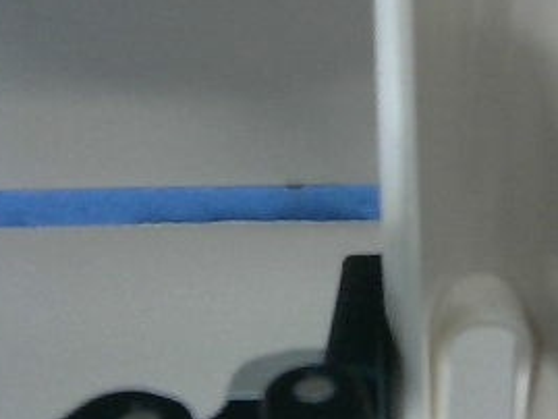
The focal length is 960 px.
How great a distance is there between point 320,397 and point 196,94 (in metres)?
0.11

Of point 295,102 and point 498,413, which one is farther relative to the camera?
point 295,102

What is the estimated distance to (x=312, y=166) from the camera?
0.21 meters

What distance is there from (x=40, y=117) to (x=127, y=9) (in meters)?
0.03

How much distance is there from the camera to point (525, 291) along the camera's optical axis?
0.15 metres

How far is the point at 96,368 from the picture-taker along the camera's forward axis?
0.799ft

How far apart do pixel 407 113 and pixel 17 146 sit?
0.10 meters

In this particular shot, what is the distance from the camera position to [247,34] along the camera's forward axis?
7.69 inches

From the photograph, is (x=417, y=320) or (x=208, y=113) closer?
(x=417, y=320)

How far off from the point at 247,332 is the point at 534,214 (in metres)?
0.10

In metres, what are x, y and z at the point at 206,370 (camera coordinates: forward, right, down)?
(0.241, -0.017, 0.038)

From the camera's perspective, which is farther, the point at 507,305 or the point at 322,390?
the point at 507,305

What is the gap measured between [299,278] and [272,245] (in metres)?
0.01

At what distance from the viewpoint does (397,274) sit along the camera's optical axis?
0.14 m

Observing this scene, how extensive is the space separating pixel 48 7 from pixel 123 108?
26 millimetres

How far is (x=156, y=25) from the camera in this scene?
0.20 metres

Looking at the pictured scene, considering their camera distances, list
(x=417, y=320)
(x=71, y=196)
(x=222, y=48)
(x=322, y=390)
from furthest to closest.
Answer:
(x=71, y=196), (x=222, y=48), (x=417, y=320), (x=322, y=390)

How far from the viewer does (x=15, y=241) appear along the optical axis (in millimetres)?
226

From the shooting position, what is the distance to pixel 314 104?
0.20 meters

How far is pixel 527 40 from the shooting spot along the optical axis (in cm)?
15.3

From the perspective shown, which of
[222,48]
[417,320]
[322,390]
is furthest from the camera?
[222,48]

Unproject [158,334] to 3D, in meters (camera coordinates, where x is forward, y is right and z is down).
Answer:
(0.237, -0.028, 0.029)

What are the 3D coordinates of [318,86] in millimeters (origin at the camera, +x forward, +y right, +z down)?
(200, 8, -26)
